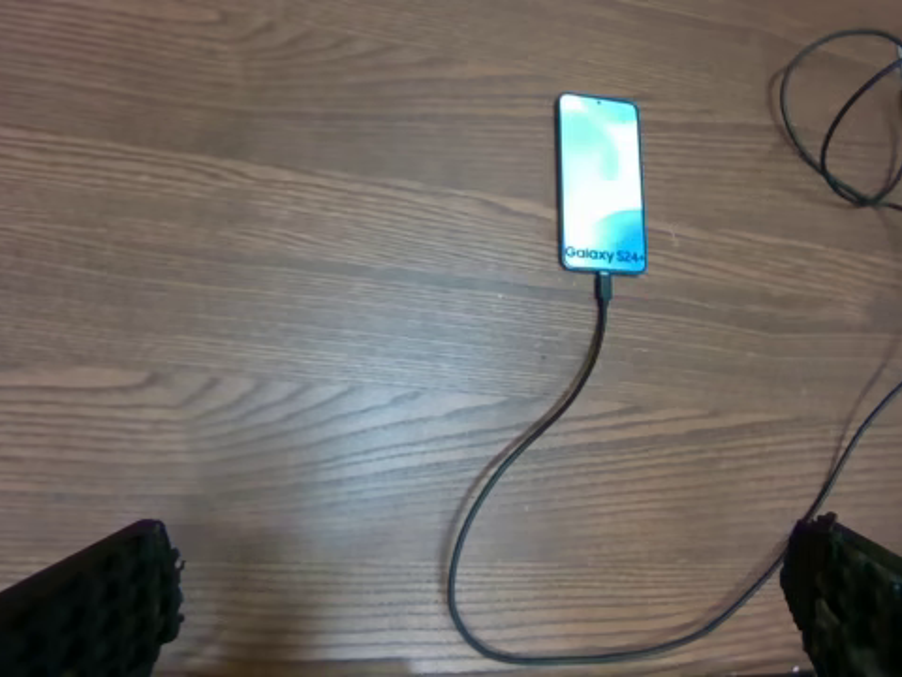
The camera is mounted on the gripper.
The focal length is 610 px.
Q1. Determine whether the phone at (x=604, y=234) is positioned to the right of the gripper in the frame.
A1. yes

Q2. If the gripper moves 19 centimeters in the direction it points, is it still short of the phone, or not?
A2. yes

